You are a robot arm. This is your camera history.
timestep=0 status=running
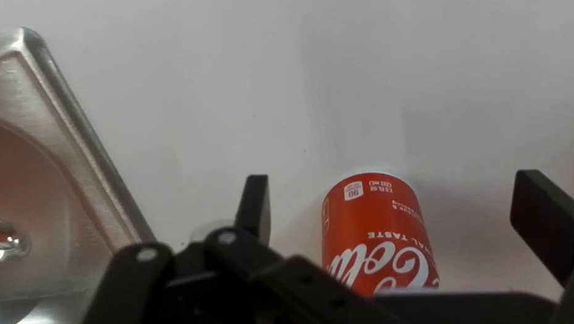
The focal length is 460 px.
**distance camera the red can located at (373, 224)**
About 22.6 cm.

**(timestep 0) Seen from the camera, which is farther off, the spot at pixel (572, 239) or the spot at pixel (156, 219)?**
The spot at pixel (156, 219).

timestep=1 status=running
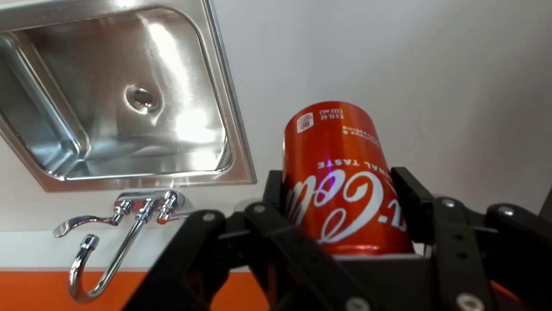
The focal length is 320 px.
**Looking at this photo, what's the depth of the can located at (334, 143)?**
About 15.0 cm.

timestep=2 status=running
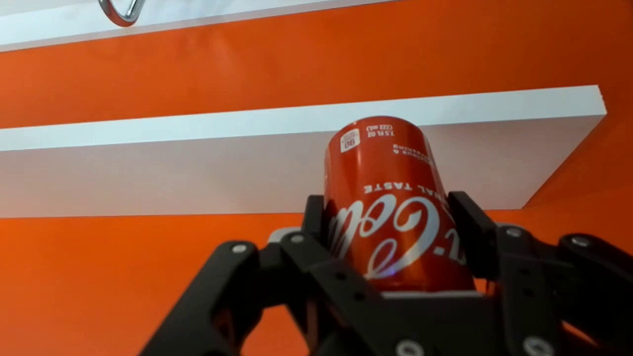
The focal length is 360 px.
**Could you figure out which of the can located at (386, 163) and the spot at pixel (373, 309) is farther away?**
The can located at (386, 163).

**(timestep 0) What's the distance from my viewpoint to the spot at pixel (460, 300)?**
About 9.4 cm.

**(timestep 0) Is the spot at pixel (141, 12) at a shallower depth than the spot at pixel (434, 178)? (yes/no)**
Yes.

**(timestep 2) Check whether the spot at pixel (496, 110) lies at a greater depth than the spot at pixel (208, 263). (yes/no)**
Yes.

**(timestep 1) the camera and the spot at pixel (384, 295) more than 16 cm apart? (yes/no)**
No.

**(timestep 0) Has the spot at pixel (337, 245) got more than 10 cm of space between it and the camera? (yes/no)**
Yes.

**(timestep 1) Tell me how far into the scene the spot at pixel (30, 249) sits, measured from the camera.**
About 76.1 cm.

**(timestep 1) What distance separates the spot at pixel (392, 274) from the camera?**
About 9.0 cm.

